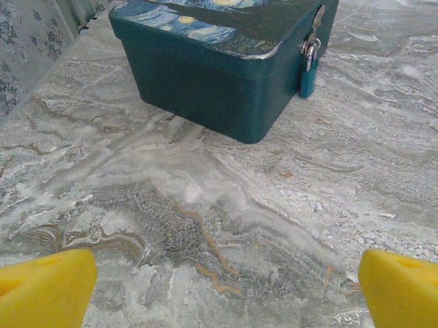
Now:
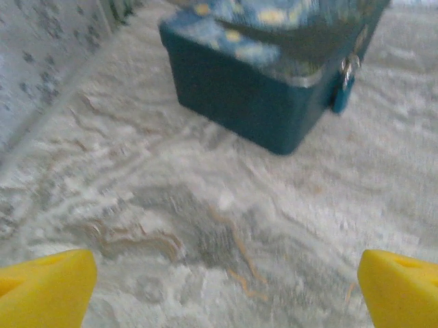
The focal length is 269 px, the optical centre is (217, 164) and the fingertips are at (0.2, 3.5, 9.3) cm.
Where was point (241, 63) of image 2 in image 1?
[194, 43]
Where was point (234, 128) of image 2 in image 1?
[199, 119]
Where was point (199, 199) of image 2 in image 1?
[164, 194]
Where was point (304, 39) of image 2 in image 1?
[260, 15]
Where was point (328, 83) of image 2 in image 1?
[290, 64]
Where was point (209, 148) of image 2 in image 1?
[173, 141]
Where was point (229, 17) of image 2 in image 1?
[182, 1]
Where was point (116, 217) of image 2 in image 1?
[73, 220]
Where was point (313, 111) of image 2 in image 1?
[277, 94]
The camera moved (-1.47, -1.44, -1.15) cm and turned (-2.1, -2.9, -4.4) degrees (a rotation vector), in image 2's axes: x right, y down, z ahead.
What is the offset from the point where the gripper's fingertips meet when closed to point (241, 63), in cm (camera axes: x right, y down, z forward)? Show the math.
In image 1: (194, 43)
Lens distortion: small
Without the rotation = (194, 43) rotated by (2.1, 2.9, 4.4) degrees = (217, 30)
Parallax in y = 30 - 63 = -33 px
Pixels from centre = 30 - 164 = -134 px
Depth = (focal length · move down - pixels from centre · move ahead) / parallax = (269 · (-1.44) - (-134) · (-1.15)) / (-33) = (-387.36 - 154.1) / (-33) = -541.46 / (-33) = 16.4 cm
Right of the camera = (x - centre x) · depth / focal length = (241 - 217) · 16.4 / 269 = 1.5 cm
Down from the camera = (y - centre y) · depth / focal length = (63 - 164) · 16.4 / 269 = -6.2 cm
From the fingertips = (right, down, depth) - fingertips = (1.5, -6.2, 16.4) - (0.2, 3.5, 9.3) = (1.3, -9.7, 7.1) cm
Would closing now pinch that exact spot? no
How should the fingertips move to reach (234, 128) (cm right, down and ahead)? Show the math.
In image 1: (199, 119)
Lens distortion: small
Without the rotation = (199, 119) rotated by (2.1, 2.9, 4.4) degrees = (216, 108)
Parallax in y = 108 - 128 = -20 px
Pixels from centre = 108 - 164 = -56 px
Depth = (focal length · move down - pixels from centre · move ahead) / parallax = (269 · (-1.44) - (-56) · (-1.15)) / (-20) = (-387.36 - 64.4) / (-20) = -451.76 / (-20) = 22.6 cm
Right of the camera = (x - centre x) · depth / focal length = (234 - 217) · 22.6 / 269 = 1.4 cm
Down from the camera = (y - centre y) · depth / focal length = (128 - 164) · 22.6 / 269 = -3.0 cm
From the fingertips = (right, down, depth) - fingertips = (1.4, -3.0, 22.6) - (0.2, 3.5, 9.3) = (1.2, -6.5, 13.3) cm
Would closing now pinch that exact spot? no
